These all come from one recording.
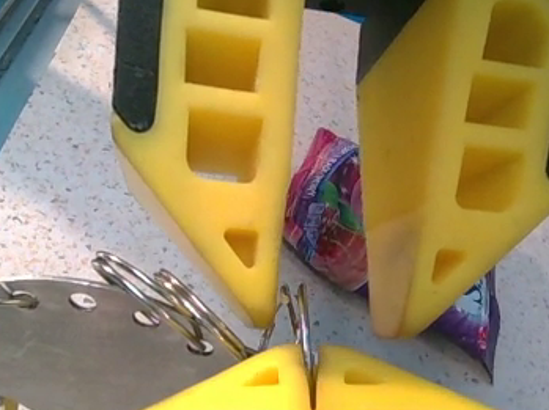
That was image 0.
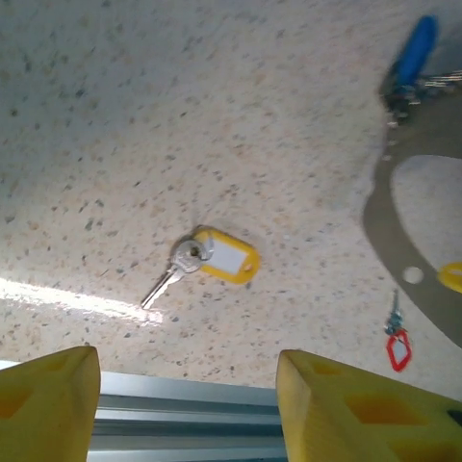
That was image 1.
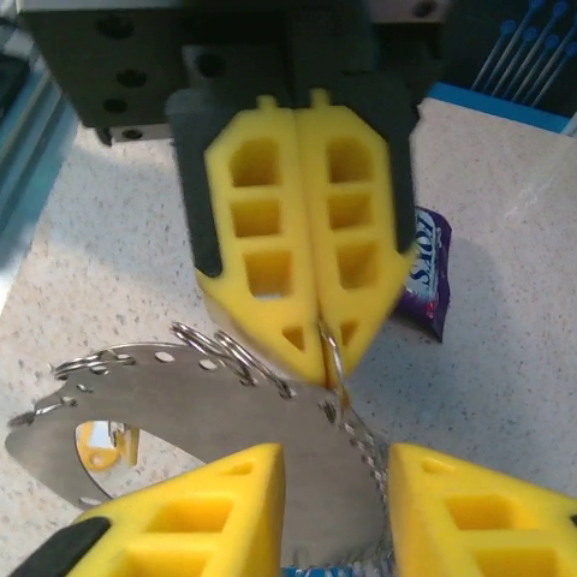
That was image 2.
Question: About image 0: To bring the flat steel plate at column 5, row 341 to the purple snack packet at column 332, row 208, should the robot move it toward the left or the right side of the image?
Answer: right

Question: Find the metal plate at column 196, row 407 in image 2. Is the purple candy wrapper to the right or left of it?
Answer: right

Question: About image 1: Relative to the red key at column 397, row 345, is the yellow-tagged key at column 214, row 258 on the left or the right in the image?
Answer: left

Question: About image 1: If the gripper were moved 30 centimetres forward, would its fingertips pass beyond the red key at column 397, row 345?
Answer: yes

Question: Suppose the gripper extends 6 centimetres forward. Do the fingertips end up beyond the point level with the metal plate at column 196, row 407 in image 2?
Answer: yes

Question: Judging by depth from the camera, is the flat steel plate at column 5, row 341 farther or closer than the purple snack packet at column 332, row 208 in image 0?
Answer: closer

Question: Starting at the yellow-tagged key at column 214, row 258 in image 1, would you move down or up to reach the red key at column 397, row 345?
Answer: down

